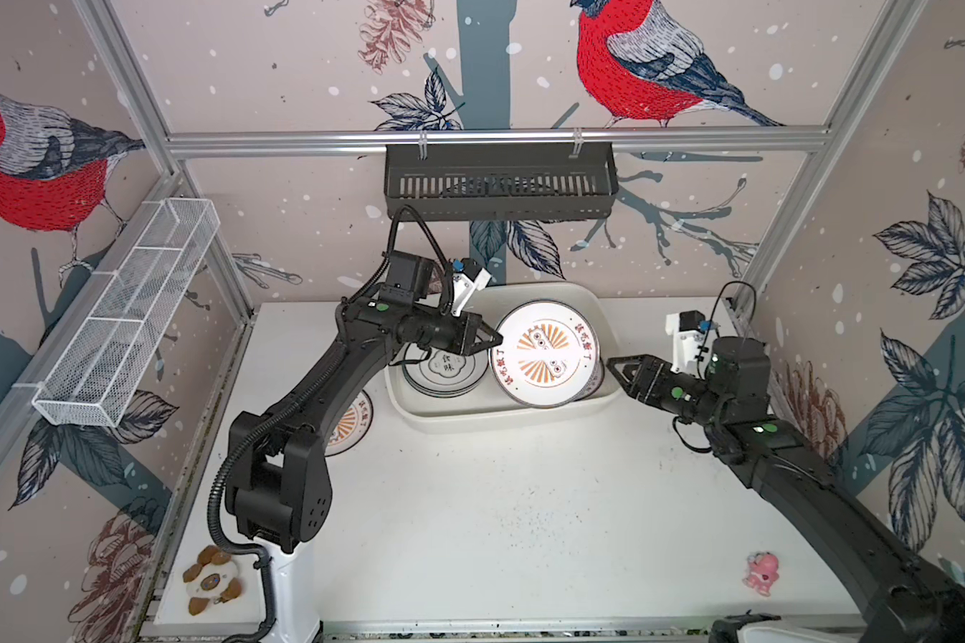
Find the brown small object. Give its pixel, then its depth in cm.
(211, 578), 81.6 cm
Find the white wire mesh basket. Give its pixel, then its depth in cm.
(92, 380), 71.6 cm
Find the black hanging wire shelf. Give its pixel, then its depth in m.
(465, 181), 1.080 m
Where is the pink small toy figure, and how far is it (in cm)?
(763, 566), 83.3 cm
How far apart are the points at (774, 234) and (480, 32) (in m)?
0.729
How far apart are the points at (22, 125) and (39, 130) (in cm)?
2.8
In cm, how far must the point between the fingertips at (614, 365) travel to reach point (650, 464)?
26.4
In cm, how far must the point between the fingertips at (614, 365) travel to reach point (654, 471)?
27.1
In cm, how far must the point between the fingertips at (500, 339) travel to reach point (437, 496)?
31.2
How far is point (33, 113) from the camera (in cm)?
69.7
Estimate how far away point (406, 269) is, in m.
0.713
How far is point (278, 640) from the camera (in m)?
0.624
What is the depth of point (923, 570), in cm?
43.6
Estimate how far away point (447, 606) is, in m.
0.821
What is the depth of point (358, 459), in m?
0.994
